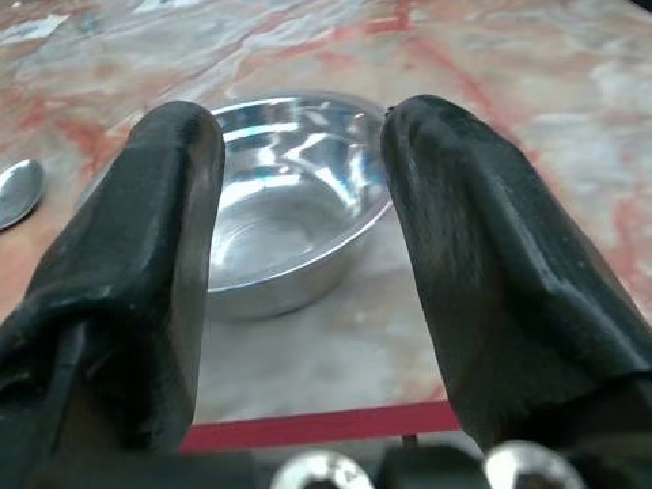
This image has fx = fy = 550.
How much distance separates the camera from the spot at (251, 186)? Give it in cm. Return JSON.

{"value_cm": 28.2}

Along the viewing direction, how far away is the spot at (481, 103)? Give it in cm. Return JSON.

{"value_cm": 34.2}

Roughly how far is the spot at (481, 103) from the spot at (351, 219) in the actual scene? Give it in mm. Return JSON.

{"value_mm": 144}

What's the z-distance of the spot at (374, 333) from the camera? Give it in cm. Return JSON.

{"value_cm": 21.7}

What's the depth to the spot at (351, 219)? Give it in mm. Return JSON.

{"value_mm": 256}

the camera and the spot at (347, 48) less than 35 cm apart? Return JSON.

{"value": false}

